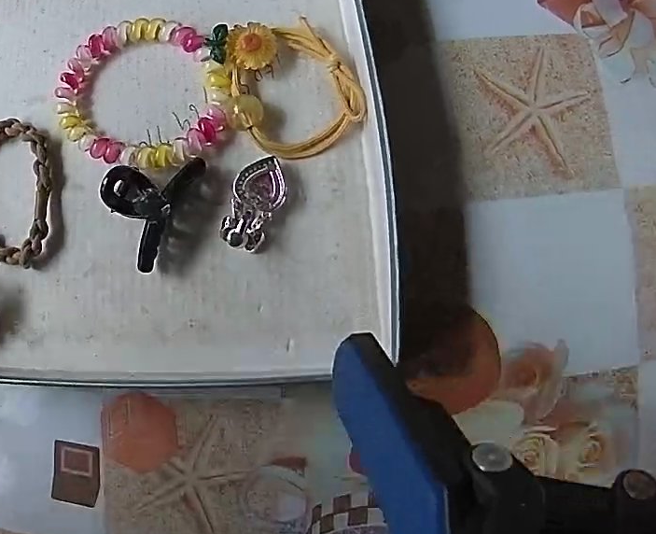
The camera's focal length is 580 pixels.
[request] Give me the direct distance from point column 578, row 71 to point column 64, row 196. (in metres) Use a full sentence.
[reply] From point column 578, row 71 to point column 64, row 196 it is 0.208 metres.
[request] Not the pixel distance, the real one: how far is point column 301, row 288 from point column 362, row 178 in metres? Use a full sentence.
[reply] Point column 301, row 288 and point column 362, row 178 are 0.043 metres apart.
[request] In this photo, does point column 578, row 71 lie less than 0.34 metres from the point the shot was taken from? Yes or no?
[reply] yes
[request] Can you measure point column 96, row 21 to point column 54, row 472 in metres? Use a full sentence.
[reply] Measured point to point, point column 96, row 21 and point column 54, row 472 are 0.188 metres apart.
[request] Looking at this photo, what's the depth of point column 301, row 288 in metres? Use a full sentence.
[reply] In this image, the depth of point column 301, row 288 is roughly 0.196 metres.
